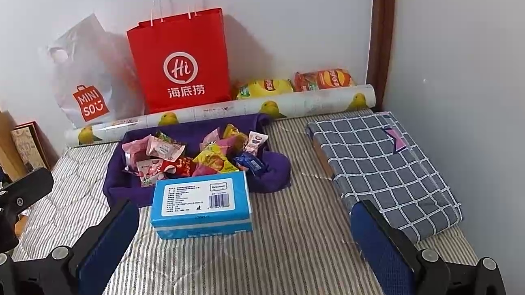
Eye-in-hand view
What width must the gripper clear to close on the blue tissue pack? Answer in a sentence. It's about 9.9 centimeters across.
What's the distance from my viewpoint to the striped mattress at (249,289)? Answer in a sentence. That's 30.0 centimeters.
Give me the range from the camera to the purple cloth. Answer in a sentence. I'd estimate 43.6 centimeters.
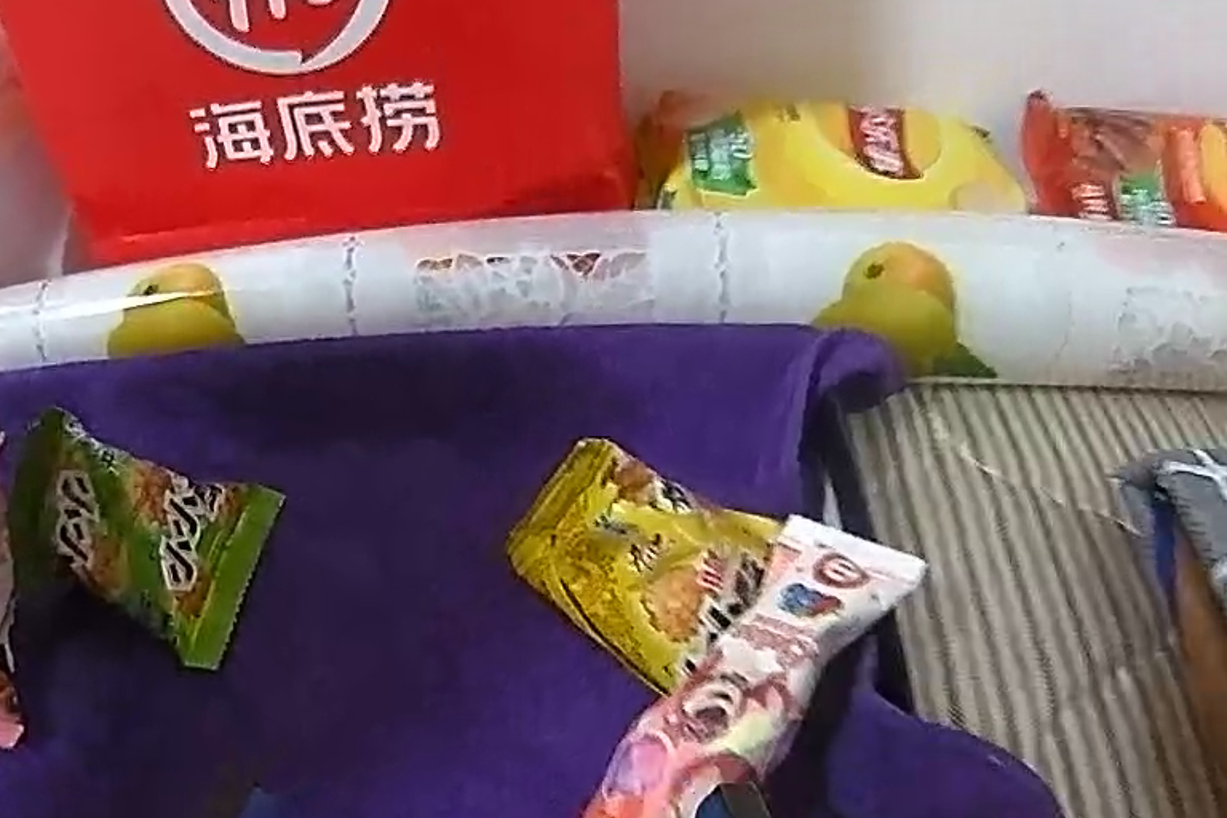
What width must the gripper clear to close on the yellow packet at (643,569)? Answer in a sentence. It's about 5.8 centimeters across.
What's the distance from my viewpoint to the long pink candy packet at (730,713)? Answer in a sentence. That's 21.1 centimeters.
Give me the range from the camera to the purple towel. Answer in a sentence. I'd estimate 27.1 centimeters.
